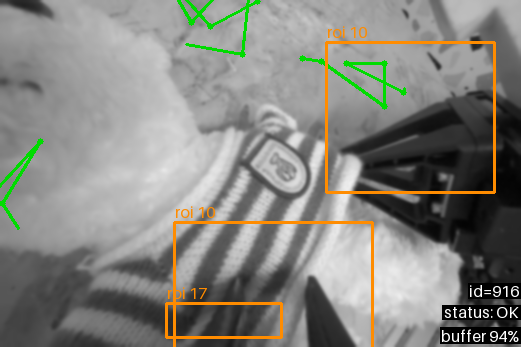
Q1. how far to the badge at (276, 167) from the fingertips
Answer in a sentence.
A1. The gap is 2.2 inches.

